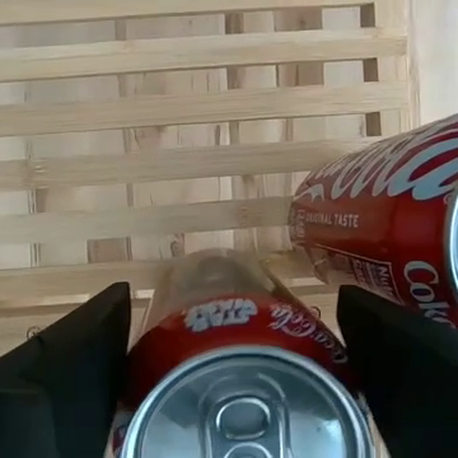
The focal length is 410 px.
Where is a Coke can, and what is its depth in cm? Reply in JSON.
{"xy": [242, 381], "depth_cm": 8.3}
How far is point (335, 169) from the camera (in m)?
0.159
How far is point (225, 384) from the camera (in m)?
0.083
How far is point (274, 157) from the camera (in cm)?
20.8
